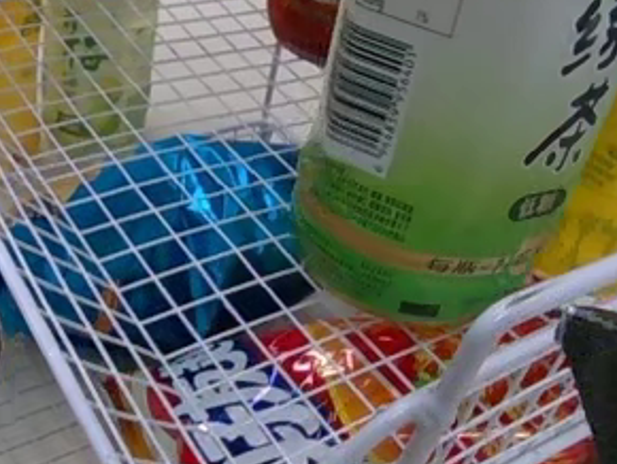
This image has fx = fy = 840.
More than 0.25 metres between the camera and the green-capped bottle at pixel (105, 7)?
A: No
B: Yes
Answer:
B
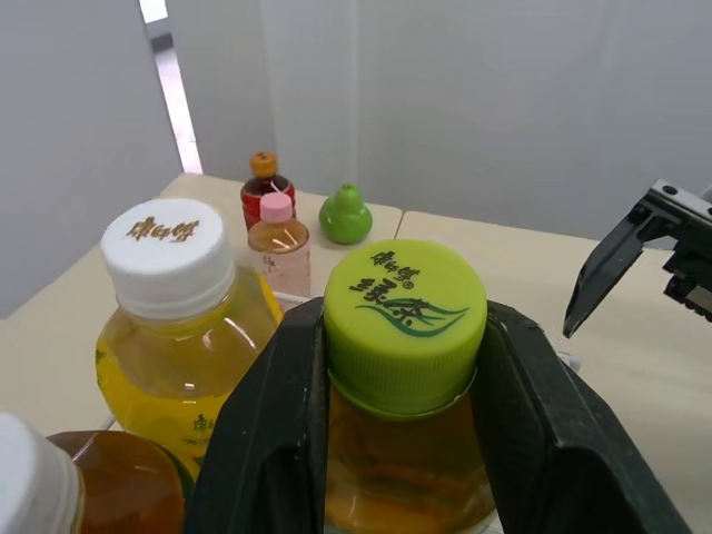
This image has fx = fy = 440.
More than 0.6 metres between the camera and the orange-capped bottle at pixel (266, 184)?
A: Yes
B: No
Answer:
B
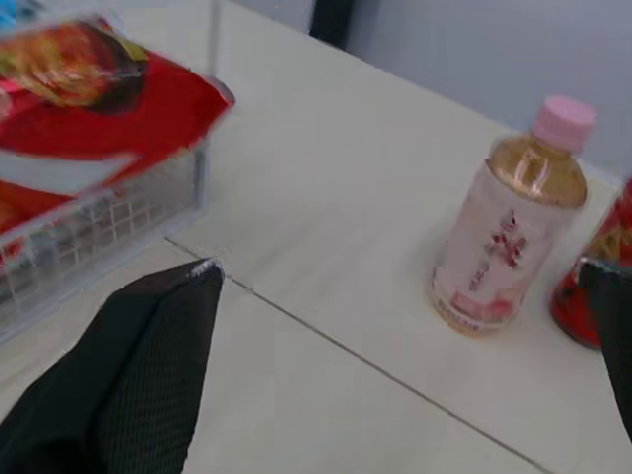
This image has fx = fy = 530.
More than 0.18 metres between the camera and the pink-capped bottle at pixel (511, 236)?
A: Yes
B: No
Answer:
A
